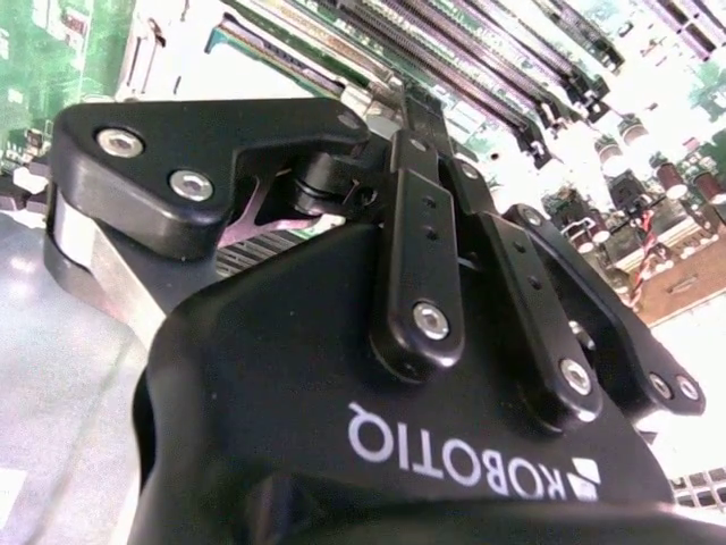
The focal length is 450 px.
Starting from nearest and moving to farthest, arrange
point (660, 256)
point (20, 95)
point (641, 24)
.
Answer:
point (641, 24) < point (20, 95) < point (660, 256)

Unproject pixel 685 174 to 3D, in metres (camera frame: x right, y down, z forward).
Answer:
(0.118, -0.035, 0.163)

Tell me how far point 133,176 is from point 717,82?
167mm

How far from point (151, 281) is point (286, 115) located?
4.8 centimetres

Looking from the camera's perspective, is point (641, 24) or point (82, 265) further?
point (641, 24)

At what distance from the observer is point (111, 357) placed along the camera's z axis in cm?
17.4

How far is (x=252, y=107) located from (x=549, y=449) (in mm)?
83

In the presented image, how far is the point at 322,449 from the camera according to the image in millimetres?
51

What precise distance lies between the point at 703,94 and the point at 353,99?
111mm

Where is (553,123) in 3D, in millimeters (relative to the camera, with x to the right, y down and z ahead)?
(59, -46, 138)

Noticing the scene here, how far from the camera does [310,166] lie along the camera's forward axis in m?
0.102

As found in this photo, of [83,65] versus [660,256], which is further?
[660,256]

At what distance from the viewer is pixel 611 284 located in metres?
0.177

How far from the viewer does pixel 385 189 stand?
0.094 m

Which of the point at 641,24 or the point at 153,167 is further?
the point at 641,24

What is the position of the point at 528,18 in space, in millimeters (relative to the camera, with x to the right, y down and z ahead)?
(46, -70, 124)

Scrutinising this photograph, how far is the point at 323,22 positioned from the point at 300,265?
3.58 inches

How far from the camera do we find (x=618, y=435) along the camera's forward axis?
73 millimetres

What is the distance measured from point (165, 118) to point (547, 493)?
0.279ft

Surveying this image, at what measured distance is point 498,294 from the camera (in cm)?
8.3

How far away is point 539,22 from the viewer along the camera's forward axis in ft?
0.410

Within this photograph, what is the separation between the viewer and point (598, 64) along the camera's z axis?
0.431 ft

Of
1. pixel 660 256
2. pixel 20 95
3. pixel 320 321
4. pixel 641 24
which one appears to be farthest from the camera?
pixel 660 256
